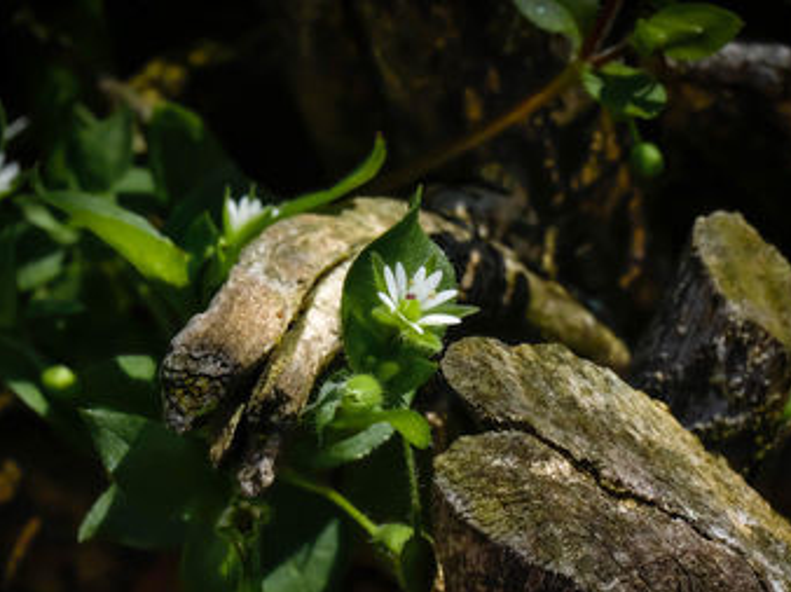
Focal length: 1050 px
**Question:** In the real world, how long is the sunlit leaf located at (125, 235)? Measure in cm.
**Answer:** I make the sunlit leaf located at (125, 235) about 1.8 cm.

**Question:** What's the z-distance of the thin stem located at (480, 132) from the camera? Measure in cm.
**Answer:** The camera is 13.6 cm from the thin stem located at (480, 132).

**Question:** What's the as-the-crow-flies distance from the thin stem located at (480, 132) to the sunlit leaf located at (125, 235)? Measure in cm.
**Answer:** That's roughly 4.8 cm.

